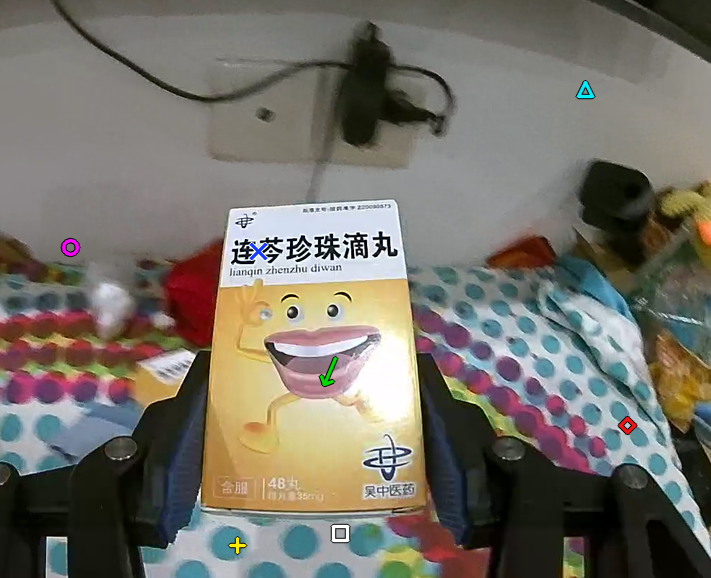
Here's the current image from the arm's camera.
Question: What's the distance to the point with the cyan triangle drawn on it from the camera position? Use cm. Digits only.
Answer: 36.0

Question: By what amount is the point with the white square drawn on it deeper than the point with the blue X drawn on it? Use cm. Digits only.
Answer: 14.5

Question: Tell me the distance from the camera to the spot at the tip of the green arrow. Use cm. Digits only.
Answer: 9.9

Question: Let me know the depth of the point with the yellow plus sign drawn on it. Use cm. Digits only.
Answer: 24.0

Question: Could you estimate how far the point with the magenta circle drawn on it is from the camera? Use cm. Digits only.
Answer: 37.3

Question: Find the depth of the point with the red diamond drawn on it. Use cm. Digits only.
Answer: 35.6

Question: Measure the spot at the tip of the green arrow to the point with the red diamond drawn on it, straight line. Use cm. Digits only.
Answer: 39.0

